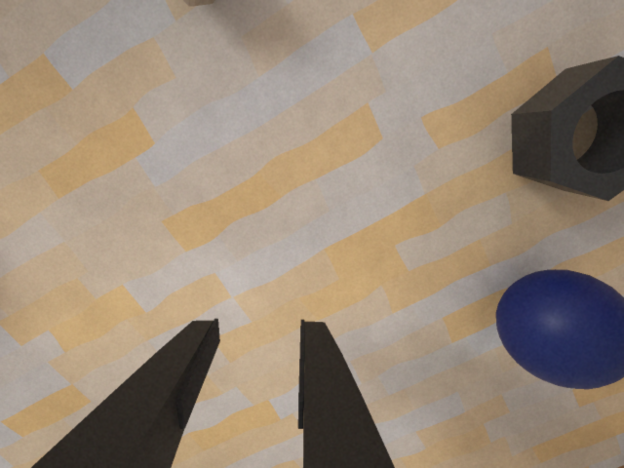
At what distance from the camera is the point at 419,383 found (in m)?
0.154

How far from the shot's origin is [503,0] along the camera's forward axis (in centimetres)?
10.5

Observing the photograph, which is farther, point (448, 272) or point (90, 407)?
point (90, 407)

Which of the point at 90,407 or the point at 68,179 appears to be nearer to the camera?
the point at 68,179

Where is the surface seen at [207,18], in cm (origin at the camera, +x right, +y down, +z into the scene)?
(-3.5, -7.2, 10.5)

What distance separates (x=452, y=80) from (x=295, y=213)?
2.94 inches

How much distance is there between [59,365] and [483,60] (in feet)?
0.721

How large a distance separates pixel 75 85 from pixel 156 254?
0.067 metres

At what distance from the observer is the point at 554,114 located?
0.097 meters

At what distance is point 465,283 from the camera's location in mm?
137

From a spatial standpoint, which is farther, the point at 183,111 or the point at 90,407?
the point at 90,407

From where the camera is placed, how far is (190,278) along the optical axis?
13.5cm

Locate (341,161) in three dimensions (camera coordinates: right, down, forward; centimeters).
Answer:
(1.1, -2.8, 12.0)

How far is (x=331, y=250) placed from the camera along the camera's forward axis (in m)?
0.132

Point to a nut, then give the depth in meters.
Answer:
(557, 124), 0.098 meters

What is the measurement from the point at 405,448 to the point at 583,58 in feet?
0.624

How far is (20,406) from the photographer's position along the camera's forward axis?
0.155m

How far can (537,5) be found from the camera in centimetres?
10.5

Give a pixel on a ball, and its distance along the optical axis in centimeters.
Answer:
(564,328), 10.2 centimeters
